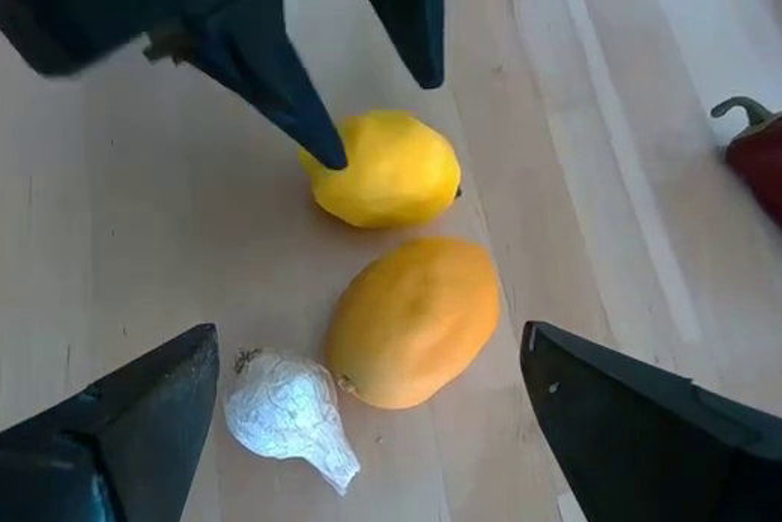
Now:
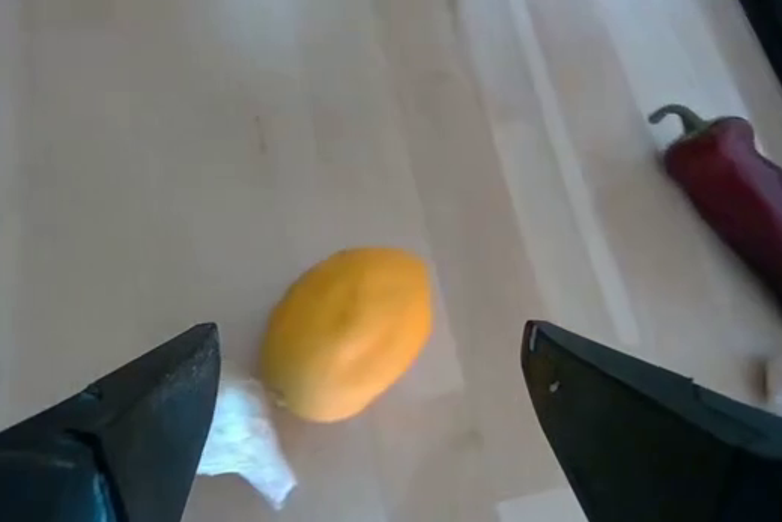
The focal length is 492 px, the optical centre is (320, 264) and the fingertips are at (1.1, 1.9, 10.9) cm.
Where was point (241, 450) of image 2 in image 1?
[309, 435]
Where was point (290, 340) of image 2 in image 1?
[361, 329]
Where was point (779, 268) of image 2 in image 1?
out of view
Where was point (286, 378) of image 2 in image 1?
[355, 365]
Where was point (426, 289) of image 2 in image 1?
[492, 280]
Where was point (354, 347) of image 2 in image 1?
[424, 336]
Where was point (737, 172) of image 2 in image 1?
out of view
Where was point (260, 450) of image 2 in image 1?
[327, 436]
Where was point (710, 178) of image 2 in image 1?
[778, 172]
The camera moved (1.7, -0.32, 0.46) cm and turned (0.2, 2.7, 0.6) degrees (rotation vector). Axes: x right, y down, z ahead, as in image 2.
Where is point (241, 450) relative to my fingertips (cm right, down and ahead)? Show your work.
Match in image 1: (309, 435)
Lens distortion: small
Corrected for the turn = (309, 435) rotated by (-0.2, -2.7, -0.6) degrees = (288, 438)
Shift in x = 288 - 241 = 47 px
Pixels from centre = 288 - 320 = -32 px
Depth = (focal length * move right - pixels from centre * move ahead) / shift = (492 * 1.7 - (-32) * 0.46) / 47 = (836.4 - (-14.72)) / 47 = 851.12 / 47 = 18.1 cm
Right of the camera = (x - centre x) * depth / focal length = (241 - 320) * 18.1 / 492 = -2.9 cm
Down from the camera = (y - centre y) * depth / focal length = (450 - 264) * 18.1 / 492 = 6.8 cm
Offset = (right, down, depth) - fingertips = (-2.9, 6.8, 18.1) - (1.1, 1.9, 10.9) = (-4.0, 4.9, 7.2) cm
If I closed now, would that point be between the fingertips? no
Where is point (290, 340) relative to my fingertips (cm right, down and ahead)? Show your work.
Match in image 1: (361, 329)
Lens distortion: small
Corrected for the turn = (361, 329) rotated by (-0.2, -2.7, -0.6) degrees = (338, 330)
Shift in x = 338 - 290 = 48 px
Pixels from centre = 338 - 320 = 18 px
Depth = (focal length * move right - pixels from centre * move ahead) / shift = (492 * 1.7 - 18 * 0.46) / 48 = (836.4 - 8.28) / 48 = 828.12 / 48 = 17.3 cm
Right of the camera = (x - centre x) * depth / focal length = (290 - 320) * 17.3 / 492 = -1.1 cm
Down from the camera = (y - centre y) * depth / focal length = (340 - 264) * 17.3 / 492 = 2.7 cm
Offset = (right, down, depth) - fingertips = (-1.1, 2.7, 17.3) - (1.1, 1.9, 10.9) = (-2.2, 0.8, 6.4) cm
If I closed now, would that point be between the fingertips? no
